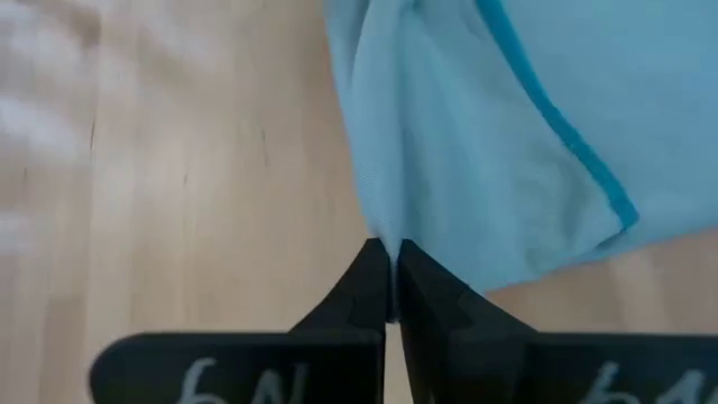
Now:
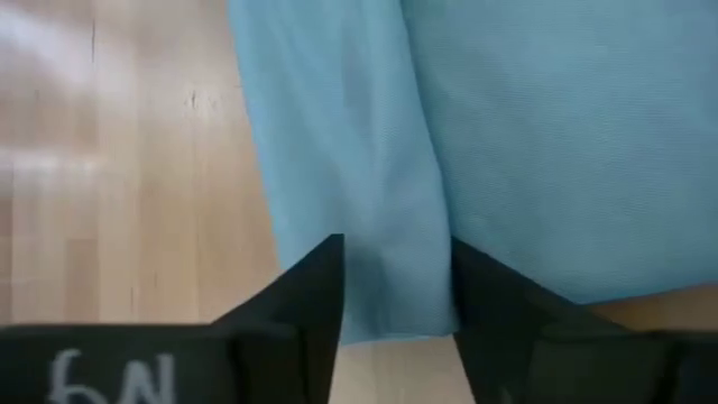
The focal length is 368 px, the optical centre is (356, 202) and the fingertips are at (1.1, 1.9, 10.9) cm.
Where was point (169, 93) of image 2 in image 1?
[164, 175]
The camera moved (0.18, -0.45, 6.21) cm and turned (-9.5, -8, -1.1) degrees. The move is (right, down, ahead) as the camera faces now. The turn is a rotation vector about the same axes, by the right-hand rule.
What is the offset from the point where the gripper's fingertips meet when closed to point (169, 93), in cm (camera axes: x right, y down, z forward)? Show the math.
Same point in image 1: (164, 175)
Lens distortion: small
With the camera's turn undone = (164, 175) rotated by (9.5, 8, 1.1) degrees = (222, 113)
Disparity in x = 222 − 169 = 53 px
Pixels from centre = 222 − 356 = -134 px
Depth = (focal length × move right − pixels from centre × move ahead) / disparity = (368 × 0.18 − (-134) × 6.21) / 53 = (66.24 − (-832.14)) / 53 = 898.38 / 53 = 17.0 cm
Right of the camera = (x − centre x) × depth / focal length = (169 − 356) × 17.0 / 368 = -8.6 cm
Down from the camera = (y − centre y) × depth / focal length = (93 − 202) × 17.0 / 368 = -5.0 cm
From the fingertips = (right, down, depth) − fingertips = (-8.6, -5.0, 17.0) − (1.1, 1.9, 10.9) = (-9.7, -6.9, 6.1) cm
If I closed now, would that point be between the fingertips? no
